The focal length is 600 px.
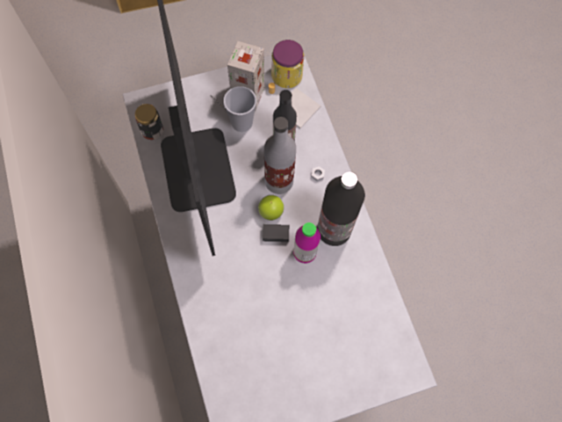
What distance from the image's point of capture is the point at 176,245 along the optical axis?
1.485m

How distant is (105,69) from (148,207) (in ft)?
2.192

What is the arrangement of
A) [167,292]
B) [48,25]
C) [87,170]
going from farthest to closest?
1. [48,25]
2. [167,292]
3. [87,170]

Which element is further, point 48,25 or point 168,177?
point 48,25

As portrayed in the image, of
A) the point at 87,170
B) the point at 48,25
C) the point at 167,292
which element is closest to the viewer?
the point at 87,170

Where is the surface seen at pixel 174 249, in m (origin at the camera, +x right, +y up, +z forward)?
(-0.266, -0.095, 1.482)

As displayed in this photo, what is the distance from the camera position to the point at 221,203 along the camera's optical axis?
4.989 feet

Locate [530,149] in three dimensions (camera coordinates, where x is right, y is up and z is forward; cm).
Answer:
(100.9, 24.6, 240.2)

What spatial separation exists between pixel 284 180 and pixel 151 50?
1362mm

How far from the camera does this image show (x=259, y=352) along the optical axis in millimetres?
1393

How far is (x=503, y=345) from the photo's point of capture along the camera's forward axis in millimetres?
2117

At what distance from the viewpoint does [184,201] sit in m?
1.517

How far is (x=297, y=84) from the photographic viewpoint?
5.417 ft

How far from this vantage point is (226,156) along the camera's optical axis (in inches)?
61.66

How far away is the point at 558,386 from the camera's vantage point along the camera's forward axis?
2.069 meters

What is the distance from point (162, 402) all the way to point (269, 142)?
84.3 cm

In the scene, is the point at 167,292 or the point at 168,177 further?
the point at 167,292

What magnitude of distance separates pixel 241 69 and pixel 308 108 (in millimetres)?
247

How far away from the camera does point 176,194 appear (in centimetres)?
152.4

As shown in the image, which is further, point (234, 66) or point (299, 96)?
point (299, 96)

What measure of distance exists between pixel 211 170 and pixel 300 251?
13.39 inches

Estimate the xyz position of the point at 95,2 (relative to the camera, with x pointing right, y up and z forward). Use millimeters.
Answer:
(-822, 923, 2632)

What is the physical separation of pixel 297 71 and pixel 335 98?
90.8 cm
